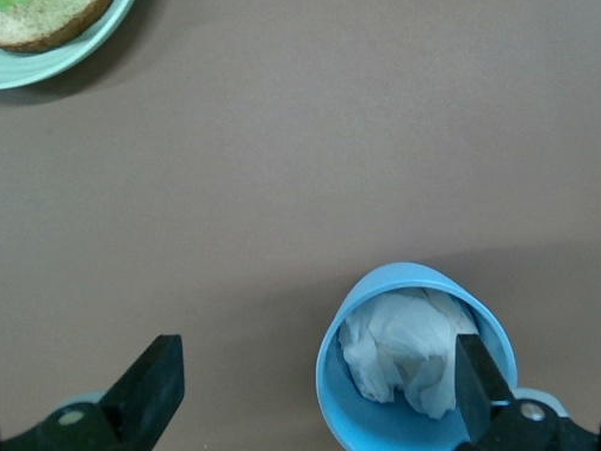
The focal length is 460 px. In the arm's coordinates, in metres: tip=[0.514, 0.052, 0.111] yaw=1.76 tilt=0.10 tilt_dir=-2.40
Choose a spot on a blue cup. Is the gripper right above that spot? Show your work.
Blue cup: at (363, 424)
Going straight down, the gripper lands at: (333, 305)
Gap right in the picture ≈ 0.012 m
Gap up in the picture ≈ -0.054 m
Picture right, in the arm's axes = (cos(yaw), sin(yaw)) = (cos(1.76), sin(1.76)) = (-0.188, 0.982)
Picture up, in the arm's axes = (-sin(yaw), cos(yaw)) = (-0.982, -0.188)
Move = gap right × picture right + gap up × picture up = 0.012 × (-0.188, 0.982) + (-0.054) × (-0.982, -0.188) = (0.051, 0.022) m
Goal = tip + move = (0.514, 0.052) + (0.051, 0.022) = (0.565, 0.074) m
Distance to move = √(0.051² + 0.022²) = 0.056 m
Lined up (within 0.02 m)? 0.056 ≥ 0.02, so no
